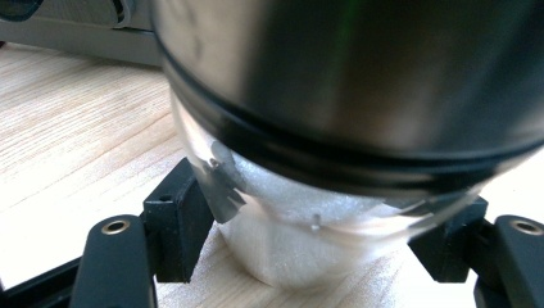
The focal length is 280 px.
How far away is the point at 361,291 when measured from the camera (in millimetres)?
114

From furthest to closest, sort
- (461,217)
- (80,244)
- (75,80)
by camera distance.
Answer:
(75,80) > (80,244) > (461,217)

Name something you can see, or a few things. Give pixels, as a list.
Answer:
- metal-lidded jar (334, 128)

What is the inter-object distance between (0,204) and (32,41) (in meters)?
0.103

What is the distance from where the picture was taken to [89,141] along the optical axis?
135 millimetres

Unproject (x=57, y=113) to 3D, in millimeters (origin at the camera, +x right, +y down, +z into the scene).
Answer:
(-110, -21, 141)

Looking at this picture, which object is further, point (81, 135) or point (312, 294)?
point (81, 135)

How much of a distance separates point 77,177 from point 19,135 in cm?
3.5

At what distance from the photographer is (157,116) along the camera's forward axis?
159 mm

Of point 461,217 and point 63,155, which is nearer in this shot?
point 461,217

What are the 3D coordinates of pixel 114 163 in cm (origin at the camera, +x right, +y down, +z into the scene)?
(-7.5, 0.4, 13.2)

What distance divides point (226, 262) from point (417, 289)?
0.090 meters

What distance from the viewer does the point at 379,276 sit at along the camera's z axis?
13.1cm

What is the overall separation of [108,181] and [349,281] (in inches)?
4.47

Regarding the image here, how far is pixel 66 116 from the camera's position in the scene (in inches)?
5.56

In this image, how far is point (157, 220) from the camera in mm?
70

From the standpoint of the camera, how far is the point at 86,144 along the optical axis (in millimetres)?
134

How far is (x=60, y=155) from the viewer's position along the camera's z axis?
4.98 inches
